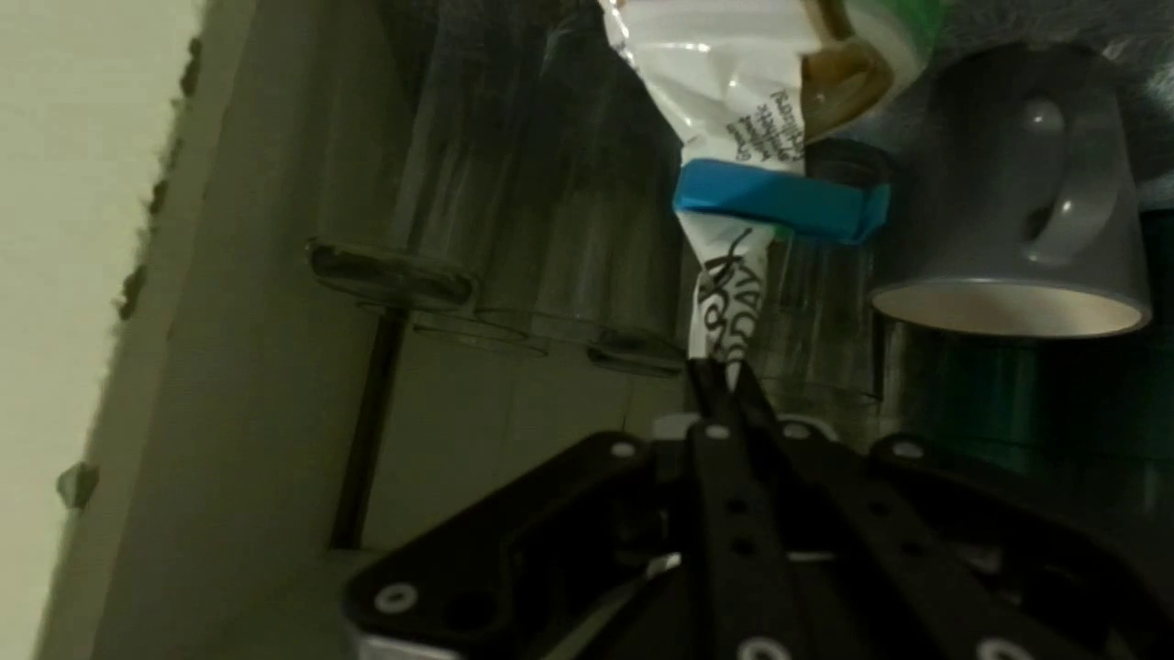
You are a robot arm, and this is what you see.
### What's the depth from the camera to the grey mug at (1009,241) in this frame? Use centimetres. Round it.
Maybe 23 cm.

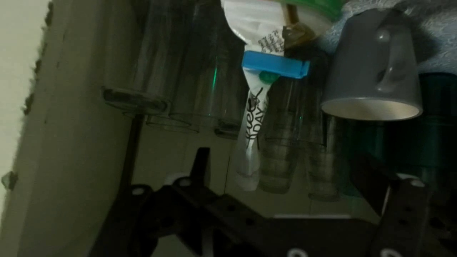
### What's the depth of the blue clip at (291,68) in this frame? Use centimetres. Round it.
Maybe 22 cm.

